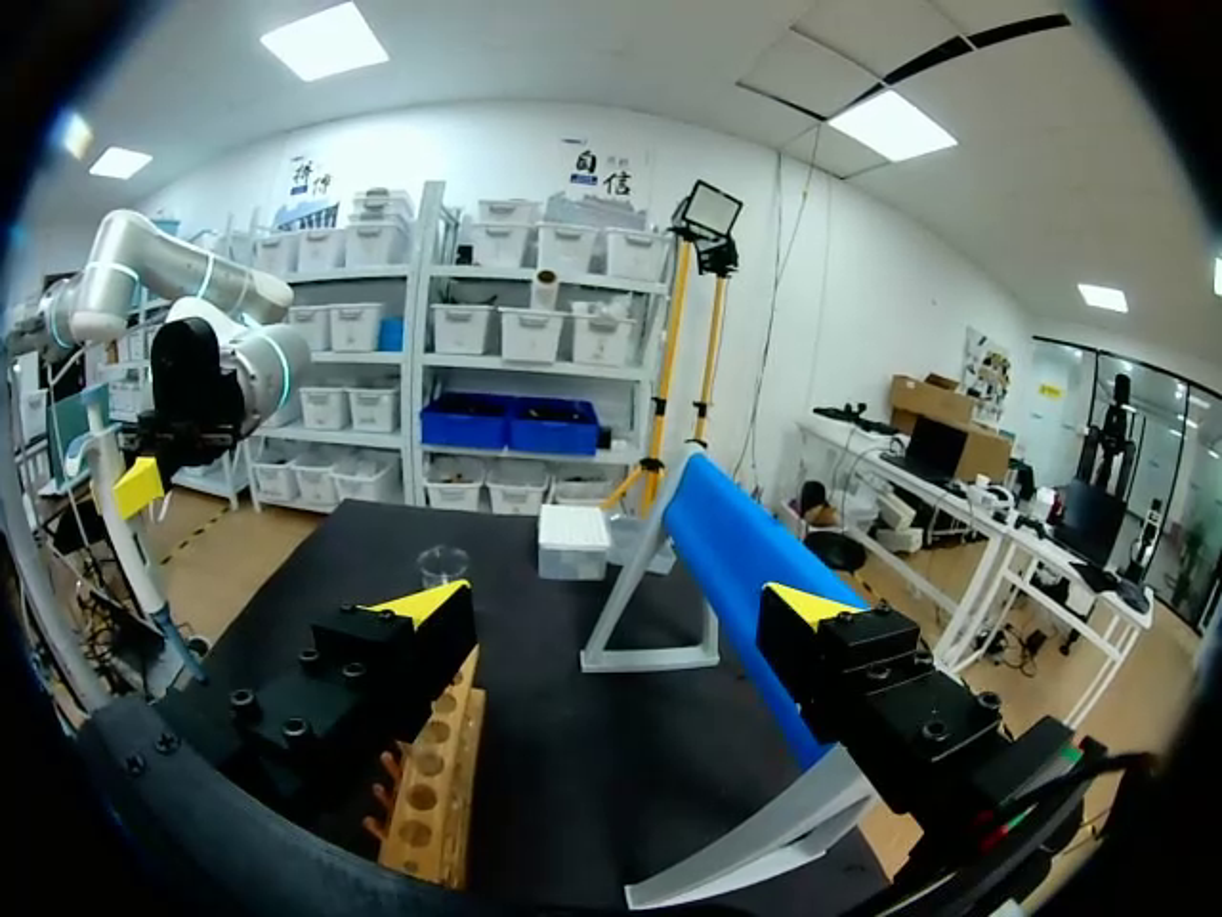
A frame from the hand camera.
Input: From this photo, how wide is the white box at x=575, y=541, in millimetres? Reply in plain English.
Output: The width of the white box at x=575, y=541 is 105 millimetres.
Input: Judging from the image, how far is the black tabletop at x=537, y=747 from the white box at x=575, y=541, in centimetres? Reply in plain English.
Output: Between the black tabletop at x=537, y=747 and the white box at x=575, y=541, the distance is 31.3 centimetres.
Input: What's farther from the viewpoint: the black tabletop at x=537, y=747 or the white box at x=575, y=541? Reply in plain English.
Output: Between the black tabletop at x=537, y=747 and the white box at x=575, y=541, the one lying at greater depth is the white box.
